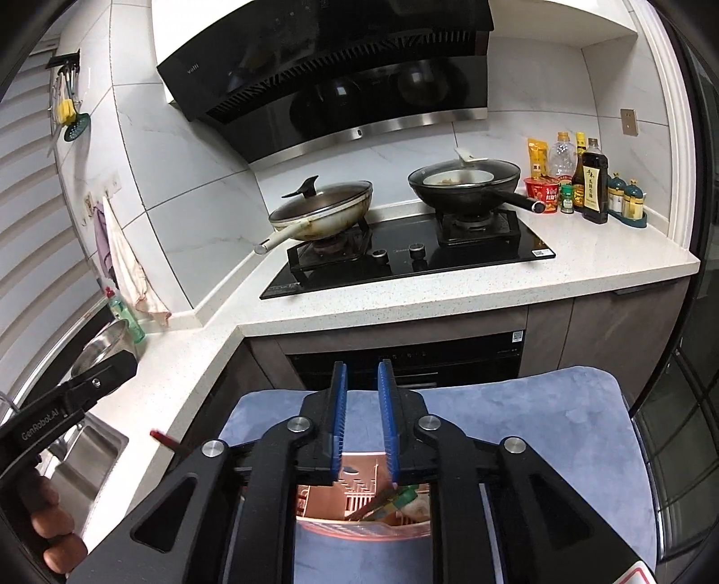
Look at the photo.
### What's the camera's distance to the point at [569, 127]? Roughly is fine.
Estimated at 27 inches.

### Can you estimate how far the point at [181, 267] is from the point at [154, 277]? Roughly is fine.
That's roughly 4 inches.

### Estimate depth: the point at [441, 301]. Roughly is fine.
21 inches.

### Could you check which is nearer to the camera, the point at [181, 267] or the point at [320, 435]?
The nearer one is the point at [320, 435].

